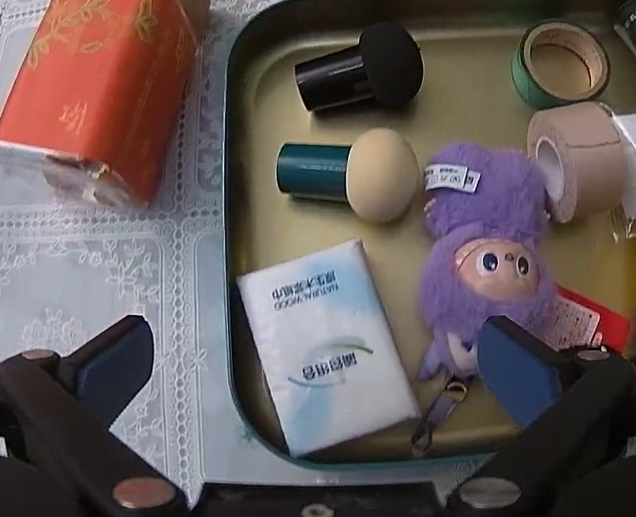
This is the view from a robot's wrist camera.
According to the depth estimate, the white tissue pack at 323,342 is 222 millimetres from the camera.
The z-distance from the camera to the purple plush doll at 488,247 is 217 millimetres.
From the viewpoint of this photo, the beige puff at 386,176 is 232 millimetres away.
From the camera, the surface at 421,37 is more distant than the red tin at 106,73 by 58 millimetres.
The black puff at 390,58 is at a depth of 245 millimetres.
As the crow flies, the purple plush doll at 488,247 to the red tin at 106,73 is 166 millimetres.
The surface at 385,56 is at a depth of 245 millimetres.
